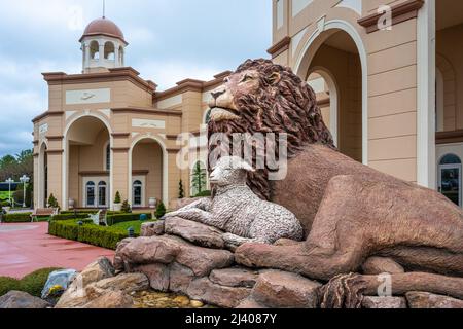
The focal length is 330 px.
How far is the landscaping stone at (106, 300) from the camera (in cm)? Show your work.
Endpoints: (81, 306), (131, 306)
Real size ≈ 37.3 cm
Size in the image = 131 - 81 = 50 px
Distance from the camera = focal length · real size / size in the image = 330 · 37.3 / 50 = 246.2 cm
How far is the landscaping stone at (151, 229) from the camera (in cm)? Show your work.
Endpoints: (140, 229), (164, 227)
Real size ≈ 25.0 cm
Size in the image = √((164 - 140)² + (229 - 227)²) = 24 px
Distance from the camera = focal length · real size / size in the image = 330 · 25.0 / 24 = 343.8 cm
